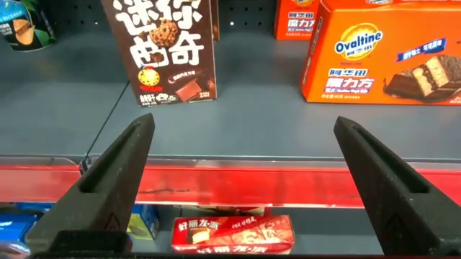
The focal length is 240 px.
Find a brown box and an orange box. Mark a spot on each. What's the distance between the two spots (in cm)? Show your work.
Brown box: pixel (169, 50), depth ≈ 22.7 cm
Orange box: pixel (382, 50), depth ≈ 22.9 cm
Gap across the image ≈ 20.8 cm
Depth gap = 22.9 - 22.7 = 0.2 cm
Straight-line distance = √(gap across the image² + depth gap²) = √(20.8² + 0.2²) = 20.8 cm
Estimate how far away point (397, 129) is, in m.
0.25
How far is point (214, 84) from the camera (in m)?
0.27
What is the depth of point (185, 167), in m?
0.22
